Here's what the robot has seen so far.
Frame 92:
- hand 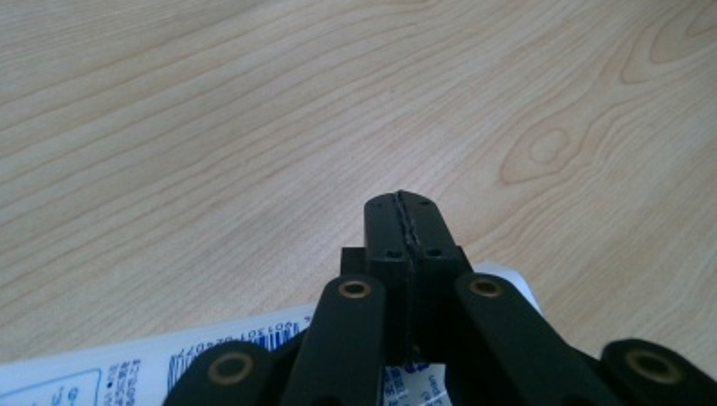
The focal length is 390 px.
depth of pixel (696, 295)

0.151 m

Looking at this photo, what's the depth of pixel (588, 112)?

0.183 m

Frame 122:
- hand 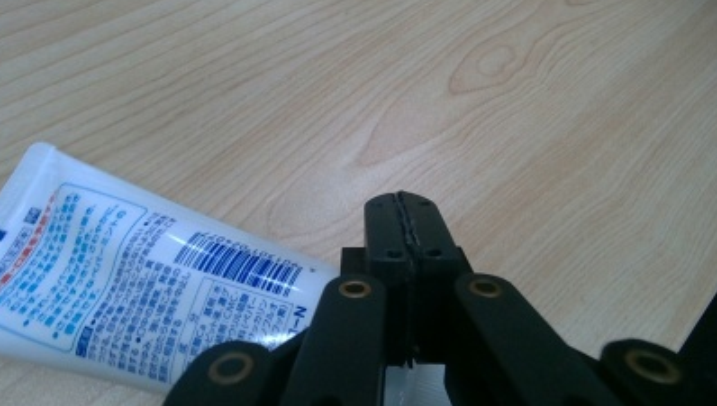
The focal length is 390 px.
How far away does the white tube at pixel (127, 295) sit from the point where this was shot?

0.110 m

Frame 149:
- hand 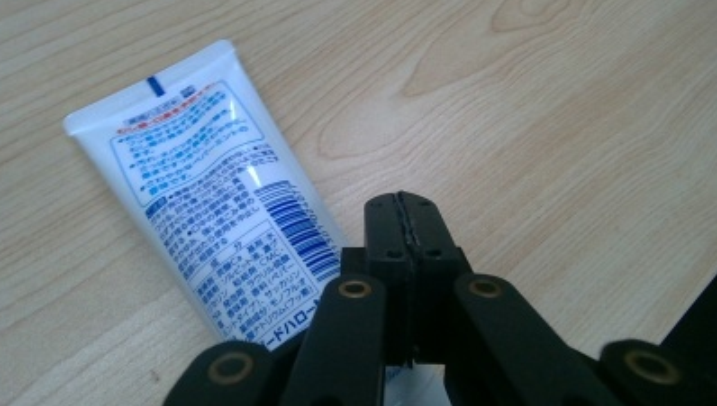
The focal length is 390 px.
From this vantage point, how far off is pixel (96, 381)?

0.110 m

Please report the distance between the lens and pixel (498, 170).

0.151 m

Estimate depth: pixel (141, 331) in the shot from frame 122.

0.108 m

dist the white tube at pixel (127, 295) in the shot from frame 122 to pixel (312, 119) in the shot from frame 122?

0.087 m

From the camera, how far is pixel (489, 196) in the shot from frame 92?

0.155 m

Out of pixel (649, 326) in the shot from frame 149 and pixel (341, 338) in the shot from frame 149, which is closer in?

pixel (341, 338) in the shot from frame 149

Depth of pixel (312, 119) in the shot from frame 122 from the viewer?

0.154 m

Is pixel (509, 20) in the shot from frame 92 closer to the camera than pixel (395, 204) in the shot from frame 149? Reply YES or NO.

NO

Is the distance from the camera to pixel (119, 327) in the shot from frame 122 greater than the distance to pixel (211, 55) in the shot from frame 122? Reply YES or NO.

NO

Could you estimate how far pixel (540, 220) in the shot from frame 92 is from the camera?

0.154 m

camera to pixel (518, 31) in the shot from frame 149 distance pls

0.175 m

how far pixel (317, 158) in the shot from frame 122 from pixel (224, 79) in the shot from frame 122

0.049 m

